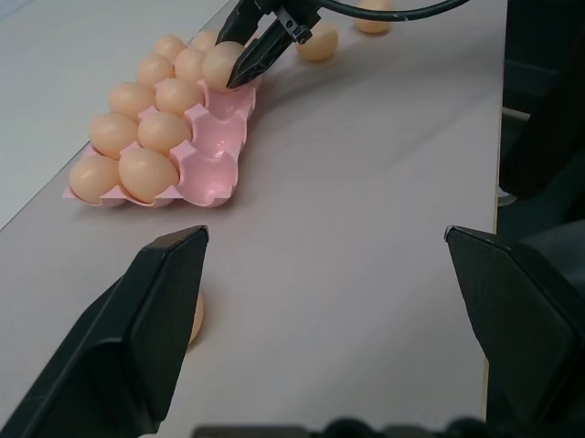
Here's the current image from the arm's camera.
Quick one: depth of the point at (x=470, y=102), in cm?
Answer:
32.8 cm or so.
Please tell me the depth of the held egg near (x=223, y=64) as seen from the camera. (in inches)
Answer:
The depth is 12.9 in.
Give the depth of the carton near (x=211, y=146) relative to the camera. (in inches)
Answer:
12.2 in from the camera.
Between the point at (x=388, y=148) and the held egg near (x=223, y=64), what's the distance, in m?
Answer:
~0.167 m
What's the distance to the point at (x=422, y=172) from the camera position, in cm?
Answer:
Roughly 28.4 cm.
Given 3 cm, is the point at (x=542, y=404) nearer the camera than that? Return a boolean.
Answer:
False
